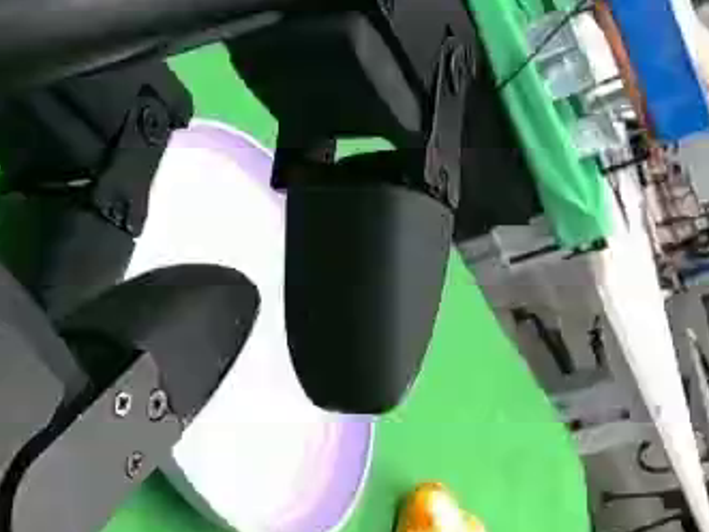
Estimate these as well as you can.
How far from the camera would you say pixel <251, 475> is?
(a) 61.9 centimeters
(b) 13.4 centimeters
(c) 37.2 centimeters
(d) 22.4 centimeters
c
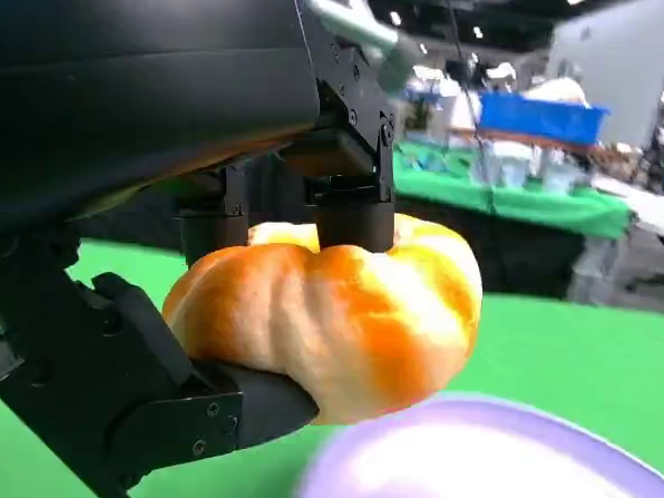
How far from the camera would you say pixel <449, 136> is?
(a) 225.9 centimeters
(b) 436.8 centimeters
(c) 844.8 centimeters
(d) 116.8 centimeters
d
